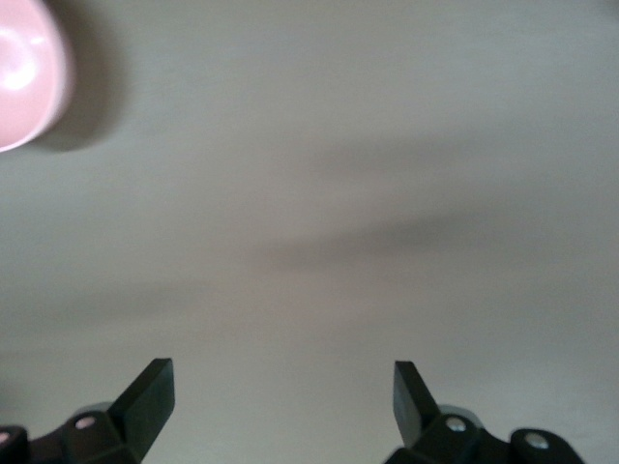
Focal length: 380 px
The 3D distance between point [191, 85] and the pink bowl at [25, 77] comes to 5 in.
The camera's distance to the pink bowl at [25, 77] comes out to 12 in.
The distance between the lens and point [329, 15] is 13 in.
